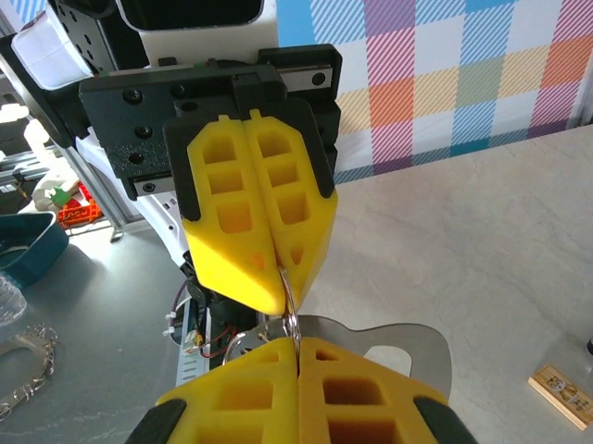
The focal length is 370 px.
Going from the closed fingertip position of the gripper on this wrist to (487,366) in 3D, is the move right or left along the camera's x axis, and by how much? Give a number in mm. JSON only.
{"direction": "right", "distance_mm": 230}

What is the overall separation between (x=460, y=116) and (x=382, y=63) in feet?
0.723

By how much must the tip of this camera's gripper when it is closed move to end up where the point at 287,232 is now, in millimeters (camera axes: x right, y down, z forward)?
(-3, -32, 19)

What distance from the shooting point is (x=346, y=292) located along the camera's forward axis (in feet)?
1.788

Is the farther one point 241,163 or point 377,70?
point 377,70

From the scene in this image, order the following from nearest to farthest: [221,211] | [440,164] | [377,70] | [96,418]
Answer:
1. [221,211]
2. [96,418]
3. [377,70]
4. [440,164]

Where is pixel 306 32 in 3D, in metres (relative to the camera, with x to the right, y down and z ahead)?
(0.023, -0.319, 0.606)

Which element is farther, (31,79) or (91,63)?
(31,79)

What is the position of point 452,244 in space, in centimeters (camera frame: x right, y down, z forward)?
(25.4, 3.4, 57.5)

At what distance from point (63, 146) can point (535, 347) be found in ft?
2.003

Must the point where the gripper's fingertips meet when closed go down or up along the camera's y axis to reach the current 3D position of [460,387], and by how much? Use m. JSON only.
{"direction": "down", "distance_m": 0.154}

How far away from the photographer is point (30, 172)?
1037 mm

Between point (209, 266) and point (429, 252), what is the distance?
52.0 centimetres

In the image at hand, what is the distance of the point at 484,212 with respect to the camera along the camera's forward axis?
613 mm

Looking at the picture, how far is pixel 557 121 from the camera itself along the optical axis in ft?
2.609

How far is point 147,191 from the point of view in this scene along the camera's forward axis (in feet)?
0.563

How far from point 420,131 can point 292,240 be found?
0.733 meters

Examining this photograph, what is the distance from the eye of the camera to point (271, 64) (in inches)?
5.84

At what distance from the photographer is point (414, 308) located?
50.4 cm

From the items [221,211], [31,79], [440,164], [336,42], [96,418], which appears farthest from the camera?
[440,164]

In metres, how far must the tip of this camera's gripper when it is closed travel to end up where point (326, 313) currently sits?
0.446

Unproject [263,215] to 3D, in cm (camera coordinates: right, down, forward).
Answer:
(-0.9, -0.3, 11.2)

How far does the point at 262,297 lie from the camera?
109mm

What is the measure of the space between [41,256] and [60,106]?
0.396m

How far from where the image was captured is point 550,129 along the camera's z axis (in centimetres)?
80.4

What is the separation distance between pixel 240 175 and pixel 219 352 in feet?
1.434

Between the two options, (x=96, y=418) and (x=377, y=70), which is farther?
(x=377, y=70)
